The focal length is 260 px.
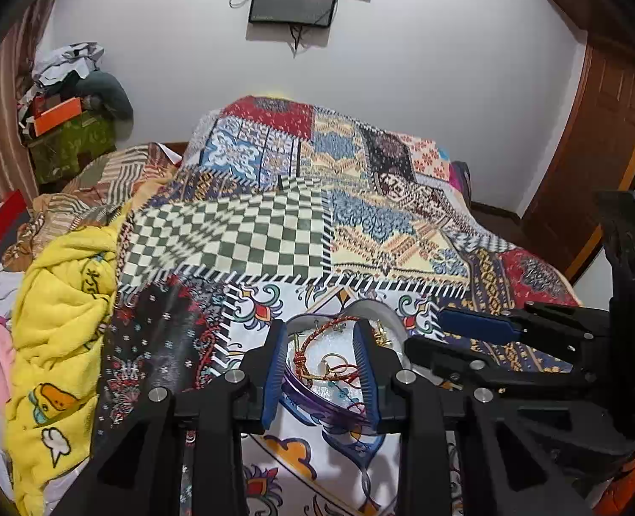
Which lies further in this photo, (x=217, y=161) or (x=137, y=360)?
(x=217, y=161)

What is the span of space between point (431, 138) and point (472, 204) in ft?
2.24

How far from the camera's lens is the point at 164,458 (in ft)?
0.14

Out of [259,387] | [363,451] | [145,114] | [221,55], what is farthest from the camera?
[145,114]

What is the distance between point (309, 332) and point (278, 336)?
0.263 ft

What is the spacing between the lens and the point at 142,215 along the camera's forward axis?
28.0cm

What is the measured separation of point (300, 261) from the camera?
246mm

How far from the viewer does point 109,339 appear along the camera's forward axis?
7.70 inches

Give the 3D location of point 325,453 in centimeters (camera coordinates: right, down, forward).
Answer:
(0.5, 12.2, 13.0)

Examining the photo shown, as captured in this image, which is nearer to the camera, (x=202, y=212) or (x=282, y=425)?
(x=282, y=425)

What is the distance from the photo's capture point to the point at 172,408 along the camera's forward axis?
6.2cm

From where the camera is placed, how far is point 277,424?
0.465ft

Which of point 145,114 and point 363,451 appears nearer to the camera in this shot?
point 363,451

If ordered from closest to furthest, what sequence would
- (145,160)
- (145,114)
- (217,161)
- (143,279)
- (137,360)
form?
(137,360)
(143,279)
(217,161)
(145,160)
(145,114)

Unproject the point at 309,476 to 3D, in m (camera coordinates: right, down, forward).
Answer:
(-0.005, 0.133, 0.117)

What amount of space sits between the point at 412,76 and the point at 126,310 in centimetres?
152.9

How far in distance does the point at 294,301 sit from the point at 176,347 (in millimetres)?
107

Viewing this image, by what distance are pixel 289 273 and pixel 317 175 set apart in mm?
346

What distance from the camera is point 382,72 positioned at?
108.1 centimetres

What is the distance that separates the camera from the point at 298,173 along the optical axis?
52.4 centimetres

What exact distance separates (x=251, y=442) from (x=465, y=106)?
5.729ft

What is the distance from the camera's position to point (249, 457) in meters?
0.13

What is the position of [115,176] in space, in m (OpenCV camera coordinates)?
(-0.685, -0.278, 0.650)
